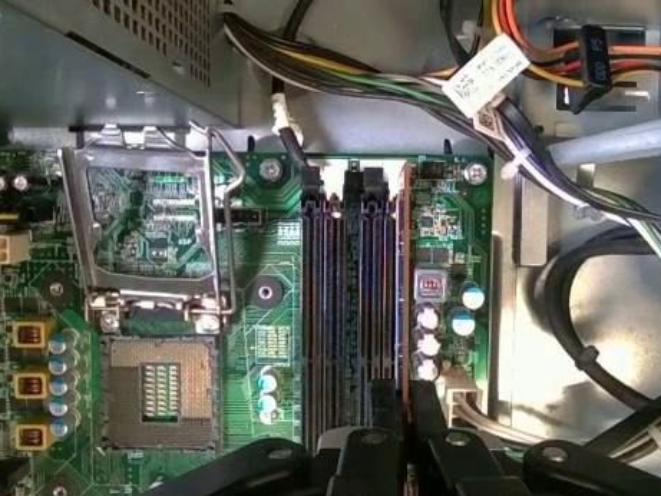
Could you estimate how far the surface at 395,281 is from the camera?
Answer: 19.6 cm
Could you estimate how far the surface at 478,49 is from the camera?
Answer: 17.9 cm
Could you estimate how far the surface at 103,273 is from the camera?
Answer: 20.0 cm
Could you estimate how far the surface at 303,480 is from the camera?
Answer: 10.7 cm
Could you estimate how far the surface at 60,222 is from the camera?
Answer: 20.7 cm
Could you estimate how far the surface at 330,118 is from the camera?
Answer: 20.6 cm
What's the z-distance of the surface at 439,88 from the camera?
Answer: 19.0 cm
